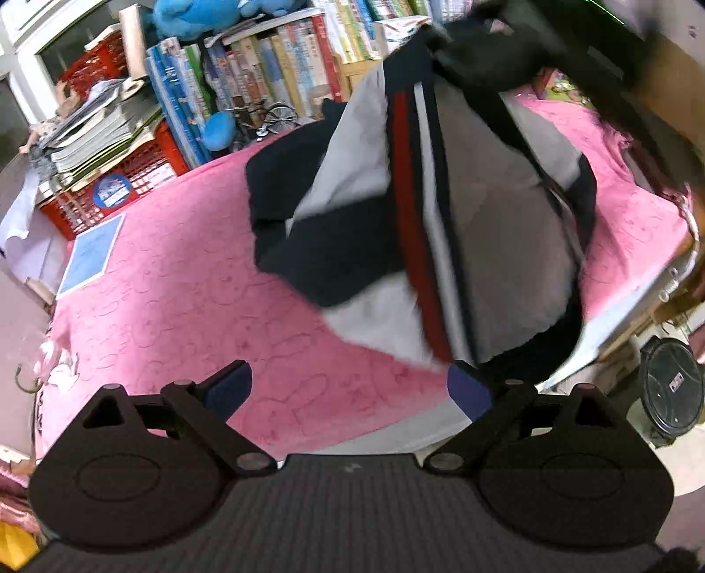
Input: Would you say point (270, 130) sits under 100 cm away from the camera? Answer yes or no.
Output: yes
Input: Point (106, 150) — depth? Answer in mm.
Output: 408 mm
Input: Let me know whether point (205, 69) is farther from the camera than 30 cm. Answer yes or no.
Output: yes
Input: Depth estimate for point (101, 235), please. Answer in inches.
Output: 19.8 in
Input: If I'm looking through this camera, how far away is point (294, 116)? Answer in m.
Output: 0.599 m
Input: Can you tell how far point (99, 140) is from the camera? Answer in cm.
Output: 39.3 cm
